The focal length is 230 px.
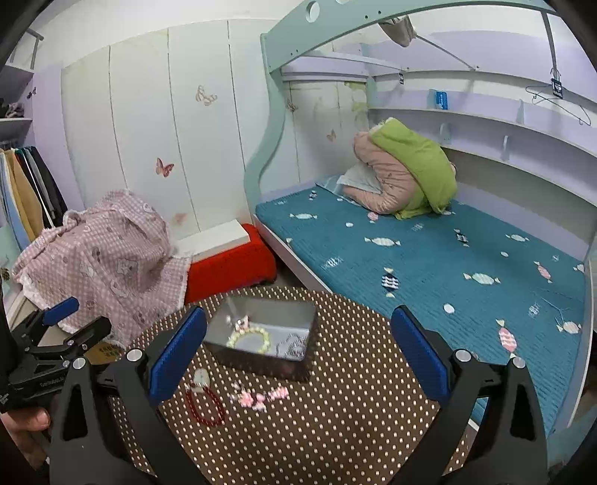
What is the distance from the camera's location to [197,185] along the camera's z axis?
1.359 meters

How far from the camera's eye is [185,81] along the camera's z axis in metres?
1.023

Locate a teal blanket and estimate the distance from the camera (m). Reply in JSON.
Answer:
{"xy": [447, 261], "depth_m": 0.836}

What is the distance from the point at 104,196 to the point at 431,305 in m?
1.666

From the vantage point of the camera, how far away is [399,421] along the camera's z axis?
19.5 cm

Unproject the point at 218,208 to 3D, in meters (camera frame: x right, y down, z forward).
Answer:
(-0.543, -0.233, 1.493)

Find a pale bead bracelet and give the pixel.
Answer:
(249,340)

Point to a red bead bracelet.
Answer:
(205, 405)

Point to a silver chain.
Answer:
(291, 345)

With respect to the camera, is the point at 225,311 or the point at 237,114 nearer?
the point at 225,311

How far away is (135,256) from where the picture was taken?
837 millimetres

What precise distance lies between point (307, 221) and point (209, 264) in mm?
615

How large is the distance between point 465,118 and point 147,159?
1.985 meters

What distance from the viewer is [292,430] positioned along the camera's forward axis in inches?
8.27

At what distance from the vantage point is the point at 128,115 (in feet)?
3.071

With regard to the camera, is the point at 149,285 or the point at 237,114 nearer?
the point at 149,285

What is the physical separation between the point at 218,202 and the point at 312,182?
0.728m

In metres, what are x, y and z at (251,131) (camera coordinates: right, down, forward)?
(-0.307, -0.731, 1.372)

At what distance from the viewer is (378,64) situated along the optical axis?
42.98 inches

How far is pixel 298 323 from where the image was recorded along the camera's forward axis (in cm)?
34.2

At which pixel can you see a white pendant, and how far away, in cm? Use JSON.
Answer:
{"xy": [202, 378], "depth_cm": 27.4}

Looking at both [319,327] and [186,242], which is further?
[186,242]

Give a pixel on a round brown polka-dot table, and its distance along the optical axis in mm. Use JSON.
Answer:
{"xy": [354, 410], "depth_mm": 223}
